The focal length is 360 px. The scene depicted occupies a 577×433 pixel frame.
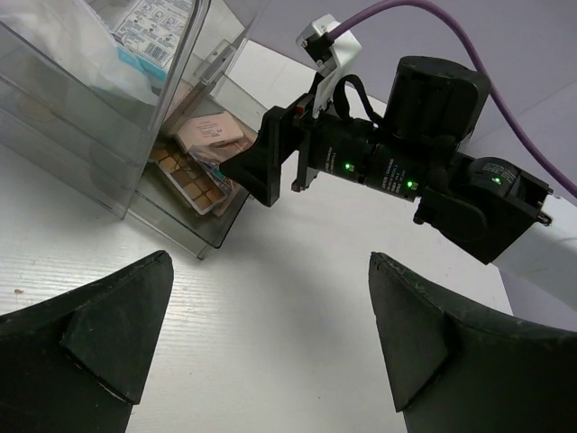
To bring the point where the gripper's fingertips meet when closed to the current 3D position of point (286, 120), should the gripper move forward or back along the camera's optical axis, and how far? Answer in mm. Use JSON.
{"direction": "forward", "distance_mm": 153}

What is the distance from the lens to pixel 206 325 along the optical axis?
40.5 cm

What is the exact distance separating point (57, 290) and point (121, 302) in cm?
29.9

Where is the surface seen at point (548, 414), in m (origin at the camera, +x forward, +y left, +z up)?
(0.052, -0.040, -0.029)

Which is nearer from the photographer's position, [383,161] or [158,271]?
[158,271]

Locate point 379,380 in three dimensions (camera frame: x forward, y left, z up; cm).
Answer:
(49.5, -13.7, -22.5)

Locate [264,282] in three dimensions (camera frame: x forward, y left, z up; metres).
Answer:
(0.464, 0.023, -0.082)

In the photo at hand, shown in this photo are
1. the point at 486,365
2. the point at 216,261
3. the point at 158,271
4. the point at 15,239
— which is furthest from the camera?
the point at 216,261

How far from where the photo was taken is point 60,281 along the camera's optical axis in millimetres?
348

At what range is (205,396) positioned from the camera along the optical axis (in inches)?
14.71

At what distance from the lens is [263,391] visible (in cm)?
40.7

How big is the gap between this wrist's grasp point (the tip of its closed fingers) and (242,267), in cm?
31.4

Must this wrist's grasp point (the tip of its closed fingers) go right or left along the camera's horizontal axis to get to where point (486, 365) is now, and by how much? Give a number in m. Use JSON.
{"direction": "right", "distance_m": 0.041}

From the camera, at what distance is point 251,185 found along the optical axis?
1.207ft

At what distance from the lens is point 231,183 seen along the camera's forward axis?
0.46 metres

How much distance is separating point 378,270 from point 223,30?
0.35 meters

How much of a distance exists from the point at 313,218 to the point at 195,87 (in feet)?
0.92

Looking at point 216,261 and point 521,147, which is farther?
point 521,147

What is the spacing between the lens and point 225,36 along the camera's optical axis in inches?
14.86

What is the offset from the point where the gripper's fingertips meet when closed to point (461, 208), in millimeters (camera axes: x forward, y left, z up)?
(117, -141, 25)

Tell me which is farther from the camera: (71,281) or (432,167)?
(71,281)

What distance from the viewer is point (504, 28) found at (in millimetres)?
646

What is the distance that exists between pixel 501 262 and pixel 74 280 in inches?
15.47

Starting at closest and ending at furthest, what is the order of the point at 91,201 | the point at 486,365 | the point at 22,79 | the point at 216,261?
the point at 486,365, the point at 22,79, the point at 91,201, the point at 216,261

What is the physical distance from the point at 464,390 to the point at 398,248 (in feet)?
1.92

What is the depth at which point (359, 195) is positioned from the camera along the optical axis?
2.070ft

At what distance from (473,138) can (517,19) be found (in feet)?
1.15
